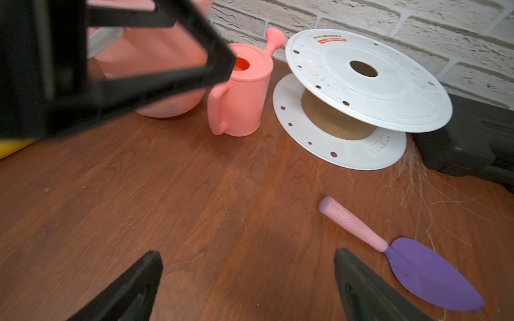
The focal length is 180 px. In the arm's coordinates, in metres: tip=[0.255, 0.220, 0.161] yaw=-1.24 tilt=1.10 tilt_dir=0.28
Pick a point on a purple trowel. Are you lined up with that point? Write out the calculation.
Purple trowel: pixel (423, 272)
Where the gripper would land if it went straight down: (236, 283)
Offset right in the image ≈ 0.255 m
Offset up in the image ≈ 0.016 m
Image right, in the arm's axes = (cos(yaw), sin(yaw)) = (cos(-1.24), sin(-1.24)) = (0.325, -0.946)
Image up, in the arm's axes = (-sin(yaw), cos(yaw)) = (0.946, 0.325)
Move = offset right · image right + offset up · image up = 0.255 · (0.325, -0.946) + 0.016 · (0.946, 0.325) = (0.098, -0.236) m
Target = tip + move = (0.255, 0.220) + (0.098, -0.236) = (0.353, -0.016) m
Distance to move = √(0.098² + (-0.236)²) = 0.256 m
Lined up (within 0.02 m)? 0.256 ≥ 0.02, so no
